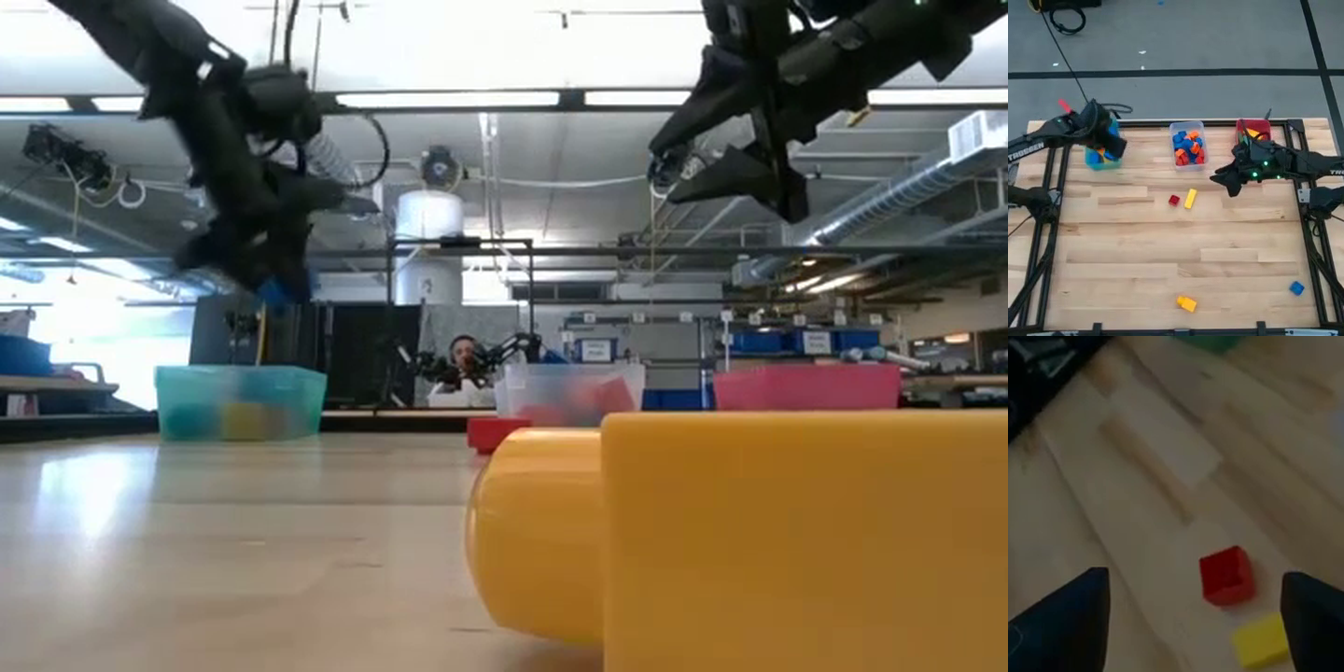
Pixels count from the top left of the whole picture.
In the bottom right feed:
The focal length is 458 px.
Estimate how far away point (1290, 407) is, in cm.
37.8
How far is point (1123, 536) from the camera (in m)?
0.42
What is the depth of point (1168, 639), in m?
0.34
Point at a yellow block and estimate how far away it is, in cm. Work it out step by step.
Position in the image: (1263, 642)
Opposite edges: (1254, 620), (1269, 665)
Span in the image = sqrt((1269 - 1254)^2 + (665 - 620)^2) = 47 px
Physical span: about 2.9 cm
Distance from the camera = focal length * physical span / span in the image = 458 * 2.9 / 47 = 28.3 cm
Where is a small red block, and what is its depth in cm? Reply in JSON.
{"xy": [1226, 575], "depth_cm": 31.2}
